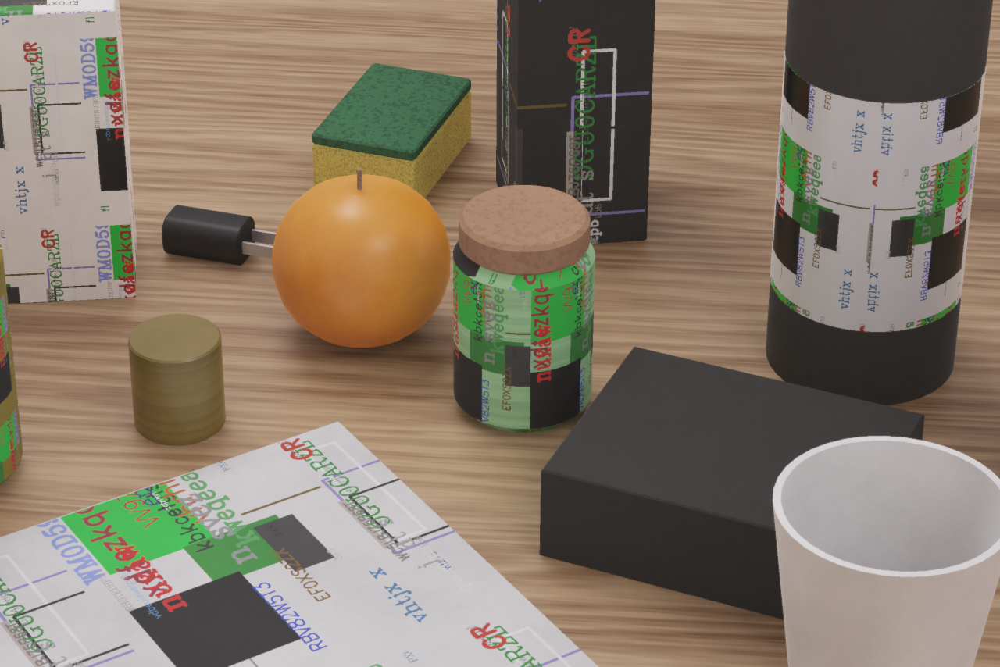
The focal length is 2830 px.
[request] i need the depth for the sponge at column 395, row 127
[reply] 4.7 feet
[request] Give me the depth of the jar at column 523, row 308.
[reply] 4.0 feet
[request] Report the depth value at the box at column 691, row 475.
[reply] 3.8 feet
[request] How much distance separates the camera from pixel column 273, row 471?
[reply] 4.1 feet
